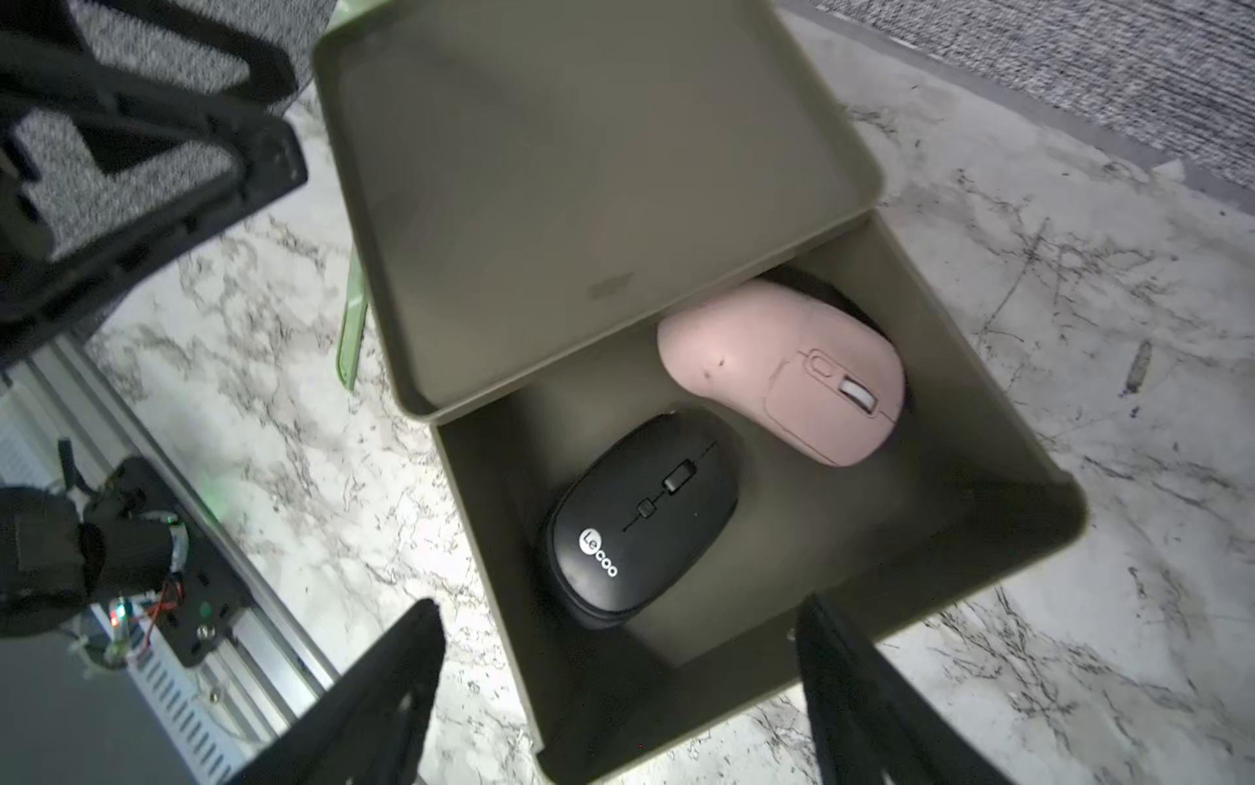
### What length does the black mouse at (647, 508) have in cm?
Estimated 9.0 cm.

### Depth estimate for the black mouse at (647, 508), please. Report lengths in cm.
18.0 cm, roughly.

